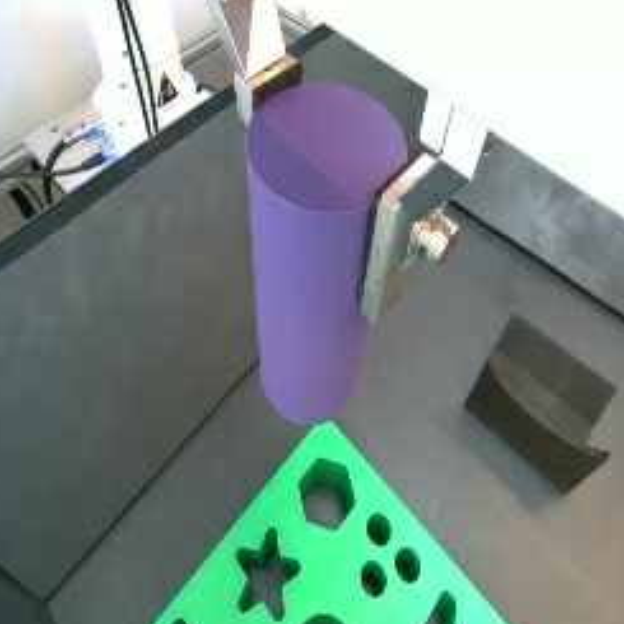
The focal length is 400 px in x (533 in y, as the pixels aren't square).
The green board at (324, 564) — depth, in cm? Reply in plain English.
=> The distance between the lens and the green board at (324, 564) is 34.0cm.
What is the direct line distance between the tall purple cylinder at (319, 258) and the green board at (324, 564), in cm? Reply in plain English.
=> The real-world distance between the tall purple cylinder at (319, 258) and the green board at (324, 564) is approximately 27.8cm.
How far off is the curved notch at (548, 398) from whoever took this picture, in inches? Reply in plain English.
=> From the viewpoint of this photo, the curved notch at (548, 398) is 18.5in away.
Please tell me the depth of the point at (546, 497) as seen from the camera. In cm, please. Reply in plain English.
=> Measured from the camera, the point at (546, 497) is 42.3cm away.
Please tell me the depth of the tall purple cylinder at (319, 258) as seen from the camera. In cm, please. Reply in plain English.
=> The camera sees the tall purple cylinder at (319, 258) at a depth of 12.4cm.
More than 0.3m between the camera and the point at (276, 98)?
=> no
